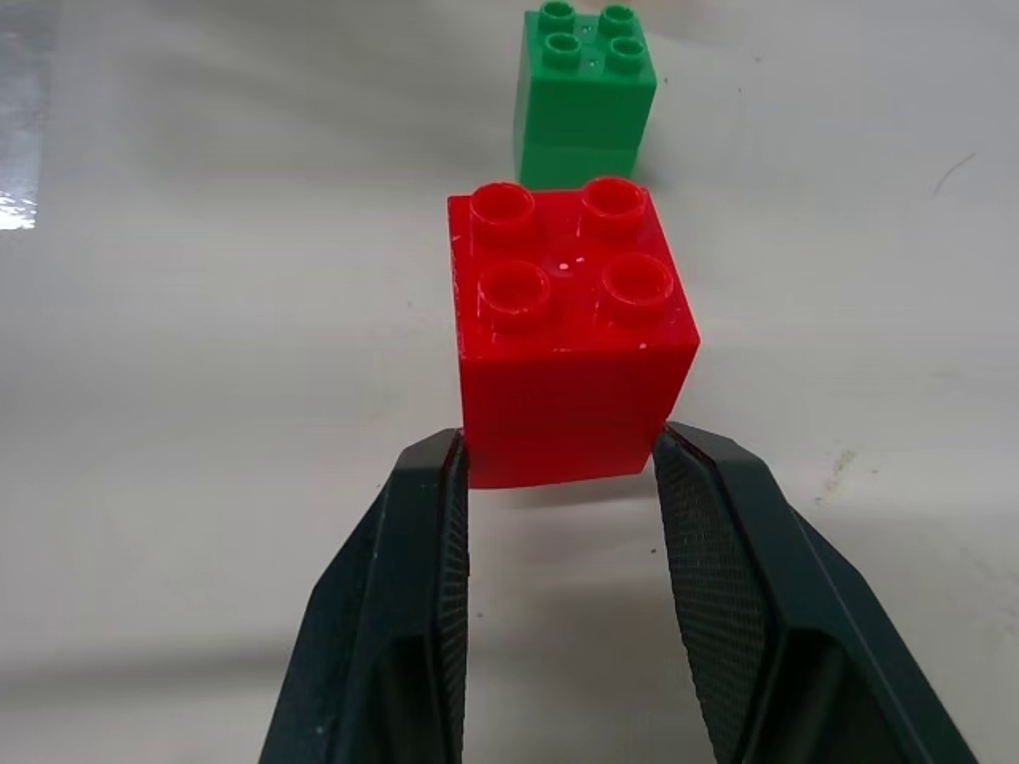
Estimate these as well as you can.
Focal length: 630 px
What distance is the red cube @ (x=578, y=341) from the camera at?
8.0 centimetres

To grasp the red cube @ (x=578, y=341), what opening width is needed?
3.0 centimetres

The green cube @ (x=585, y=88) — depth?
14.8 centimetres

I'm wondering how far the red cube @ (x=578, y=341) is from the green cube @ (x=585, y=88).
9.4 centimetres

